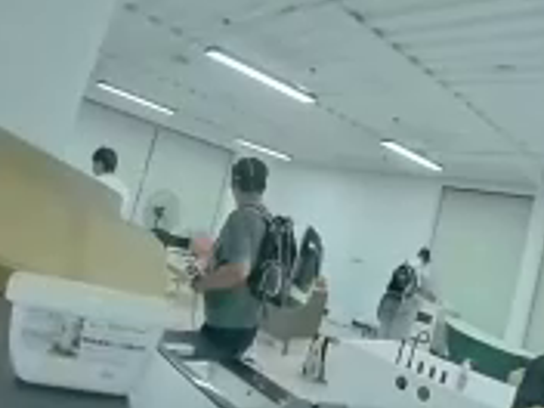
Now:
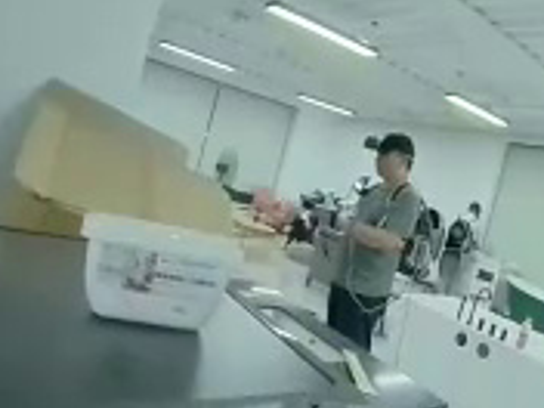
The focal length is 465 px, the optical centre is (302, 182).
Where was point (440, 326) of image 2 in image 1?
[380, 370]
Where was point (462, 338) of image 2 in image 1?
[402, 381]
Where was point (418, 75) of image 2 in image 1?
[355, 122]
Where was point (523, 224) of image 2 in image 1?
[459, 265]
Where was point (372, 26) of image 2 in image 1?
[310, 72]
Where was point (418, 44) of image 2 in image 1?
[355, 92]
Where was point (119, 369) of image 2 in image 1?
out of view
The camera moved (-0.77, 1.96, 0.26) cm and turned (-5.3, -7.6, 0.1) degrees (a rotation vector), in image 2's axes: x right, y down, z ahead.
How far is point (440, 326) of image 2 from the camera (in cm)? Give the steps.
In image 1: (380, 370)
Lens distortion: too large to triangulate
Depth by eye ≈ 328.0 cm
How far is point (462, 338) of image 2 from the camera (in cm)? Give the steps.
In image 1: (402, 381)
Lens distortion: too large to triangulate
Depth by eye ≈ 313.0 cm
